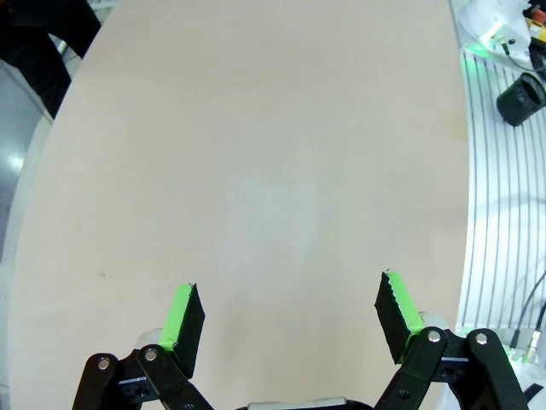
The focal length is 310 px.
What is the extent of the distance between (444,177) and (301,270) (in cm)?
21.5

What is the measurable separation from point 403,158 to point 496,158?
1.060 feet

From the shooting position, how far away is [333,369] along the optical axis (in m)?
0.309

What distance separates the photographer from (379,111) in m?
0.371

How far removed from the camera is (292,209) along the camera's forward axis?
0.348 metres

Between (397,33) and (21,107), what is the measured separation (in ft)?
6.928

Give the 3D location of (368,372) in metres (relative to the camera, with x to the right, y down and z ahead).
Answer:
(0.109, 0.185, 0.306)

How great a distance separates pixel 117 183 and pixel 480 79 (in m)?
0.745

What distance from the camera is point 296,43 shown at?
39.7 cm

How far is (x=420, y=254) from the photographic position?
332 millimetres

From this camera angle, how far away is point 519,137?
0.509 meters

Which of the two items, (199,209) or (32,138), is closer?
(199,209)

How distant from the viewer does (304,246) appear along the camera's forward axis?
13.33 inches

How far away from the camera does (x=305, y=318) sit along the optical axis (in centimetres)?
32.2

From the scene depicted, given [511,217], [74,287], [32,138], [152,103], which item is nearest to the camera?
[74,287]

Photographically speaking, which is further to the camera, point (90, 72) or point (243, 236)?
point (90, 72)

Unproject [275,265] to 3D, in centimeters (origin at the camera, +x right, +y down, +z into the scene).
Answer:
(0.2, 6.1, 33.6)

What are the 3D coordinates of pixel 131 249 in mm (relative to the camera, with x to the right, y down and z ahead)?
(-170, 48, 344)

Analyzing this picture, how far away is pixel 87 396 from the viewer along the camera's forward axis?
70 millimetres

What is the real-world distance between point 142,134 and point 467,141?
0.438m

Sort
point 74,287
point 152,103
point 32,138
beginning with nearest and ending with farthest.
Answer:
point 74,287 → point 152,103 → point 32,138

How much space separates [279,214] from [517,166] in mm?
530

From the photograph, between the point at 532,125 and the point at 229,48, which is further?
the point at 532,125
